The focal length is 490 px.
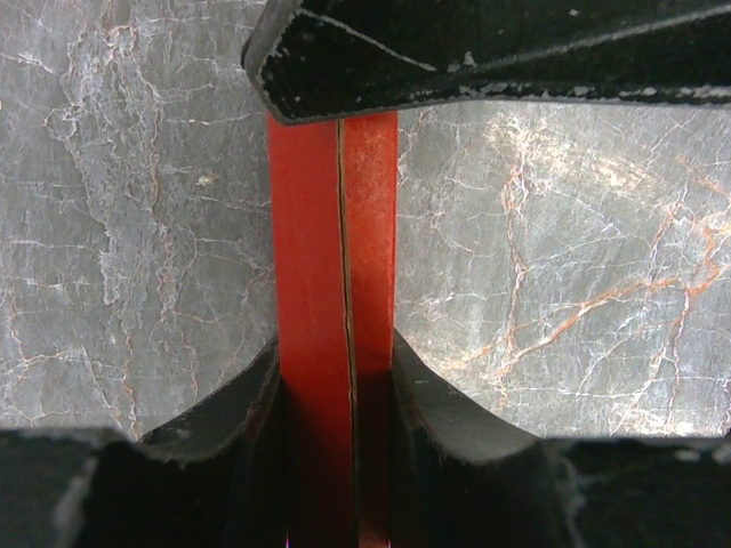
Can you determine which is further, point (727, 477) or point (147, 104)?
point (147, 104)

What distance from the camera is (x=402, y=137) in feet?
0.560

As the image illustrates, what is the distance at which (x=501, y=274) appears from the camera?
18.4cm

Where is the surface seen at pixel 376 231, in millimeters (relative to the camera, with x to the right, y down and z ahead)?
(2, -8, 94)

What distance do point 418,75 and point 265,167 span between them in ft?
0.385

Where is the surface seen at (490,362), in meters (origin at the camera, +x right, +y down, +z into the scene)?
(0.048, 0.034, 0.191)

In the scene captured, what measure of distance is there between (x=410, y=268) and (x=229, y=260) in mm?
66

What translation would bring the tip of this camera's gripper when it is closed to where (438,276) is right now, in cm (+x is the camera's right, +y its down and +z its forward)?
(3.5, -1.8, 3.4)

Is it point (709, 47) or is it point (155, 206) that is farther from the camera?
point (155, 206)

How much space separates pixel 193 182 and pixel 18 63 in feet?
0.227

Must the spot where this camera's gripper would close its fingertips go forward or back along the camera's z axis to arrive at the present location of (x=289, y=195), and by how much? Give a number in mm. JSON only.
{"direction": "back", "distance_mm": 58}

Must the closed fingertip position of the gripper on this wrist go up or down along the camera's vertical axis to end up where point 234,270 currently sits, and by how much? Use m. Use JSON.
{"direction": "up", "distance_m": 0.020}

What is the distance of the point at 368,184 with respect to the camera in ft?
0.301

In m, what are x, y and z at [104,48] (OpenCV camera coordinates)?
(-0.087, -0.075, 0.160)

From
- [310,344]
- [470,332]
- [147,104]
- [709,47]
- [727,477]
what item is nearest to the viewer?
[727,477]

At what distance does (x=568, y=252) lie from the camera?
183 millimetres

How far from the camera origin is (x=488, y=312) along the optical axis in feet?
0.612

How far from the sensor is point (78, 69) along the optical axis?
6.35 inches

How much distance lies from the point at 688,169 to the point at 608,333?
65 millimetres

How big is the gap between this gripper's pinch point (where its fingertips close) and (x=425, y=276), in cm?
4.9

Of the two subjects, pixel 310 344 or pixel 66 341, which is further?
pixel 66 341

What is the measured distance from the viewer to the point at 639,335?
191 millimetres

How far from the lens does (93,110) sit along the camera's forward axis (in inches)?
6.48

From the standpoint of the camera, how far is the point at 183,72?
16.3 cm

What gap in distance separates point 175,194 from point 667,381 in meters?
0.199

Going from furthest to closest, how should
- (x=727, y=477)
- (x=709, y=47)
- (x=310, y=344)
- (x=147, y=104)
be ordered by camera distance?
(x=147, y=104)
(x=310, y=344)
(x=709, y=47)
(x=727, y=477)
